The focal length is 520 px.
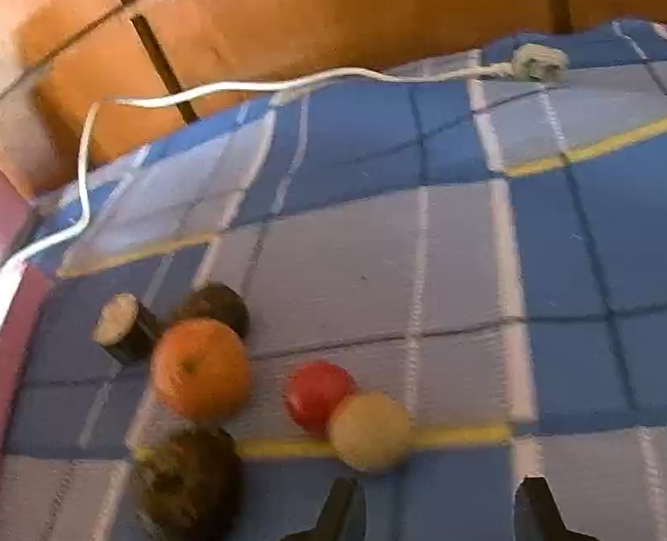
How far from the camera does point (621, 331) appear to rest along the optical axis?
0.16 meters

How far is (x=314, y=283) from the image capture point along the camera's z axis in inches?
9.84

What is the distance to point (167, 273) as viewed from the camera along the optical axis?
0.32m

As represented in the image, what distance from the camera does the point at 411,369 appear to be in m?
0.19

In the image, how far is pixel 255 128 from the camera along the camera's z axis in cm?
42.6

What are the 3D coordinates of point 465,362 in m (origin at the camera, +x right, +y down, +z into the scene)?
(0.048, 0.033, 0.179)

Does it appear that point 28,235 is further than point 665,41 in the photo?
Yes

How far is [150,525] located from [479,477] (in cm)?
11.4

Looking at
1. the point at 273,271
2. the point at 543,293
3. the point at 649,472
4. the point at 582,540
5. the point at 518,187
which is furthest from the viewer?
the point at 273,271

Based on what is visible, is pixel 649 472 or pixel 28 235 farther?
pixel 28 235

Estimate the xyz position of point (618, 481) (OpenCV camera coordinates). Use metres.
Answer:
(0.081, 0.060, 0.122)

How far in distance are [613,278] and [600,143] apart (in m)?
0.09

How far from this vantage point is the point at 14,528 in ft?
0.67

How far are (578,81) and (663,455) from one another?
273 millimetres

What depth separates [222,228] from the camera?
0.33 m

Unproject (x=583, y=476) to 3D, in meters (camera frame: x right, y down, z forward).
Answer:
(0.072, 0.060, 0.129)

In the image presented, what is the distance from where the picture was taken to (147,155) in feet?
1.66

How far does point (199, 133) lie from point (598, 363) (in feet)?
1.41

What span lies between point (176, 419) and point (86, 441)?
0.203ft

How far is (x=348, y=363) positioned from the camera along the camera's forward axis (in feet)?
0.66

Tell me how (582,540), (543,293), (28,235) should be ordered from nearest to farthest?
(582,540), (543,293), (28,235)

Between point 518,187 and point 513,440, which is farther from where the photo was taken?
point 518,187

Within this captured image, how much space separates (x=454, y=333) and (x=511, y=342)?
23 millimetres
